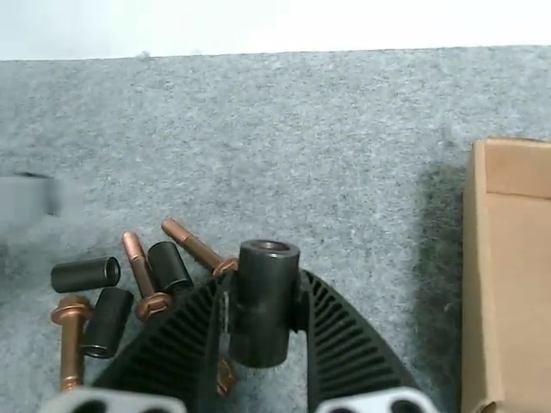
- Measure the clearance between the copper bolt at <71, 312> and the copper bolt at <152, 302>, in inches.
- Approx. 1.0 inches.
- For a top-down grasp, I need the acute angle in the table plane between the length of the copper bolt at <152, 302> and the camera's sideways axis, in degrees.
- Approx. 57°.
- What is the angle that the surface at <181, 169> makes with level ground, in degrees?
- Approx. 0°.
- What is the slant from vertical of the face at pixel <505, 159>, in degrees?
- Approx. 4°.
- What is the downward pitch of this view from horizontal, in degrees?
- Approx. 47°.
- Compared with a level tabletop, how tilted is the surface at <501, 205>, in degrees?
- Approx. 2°.
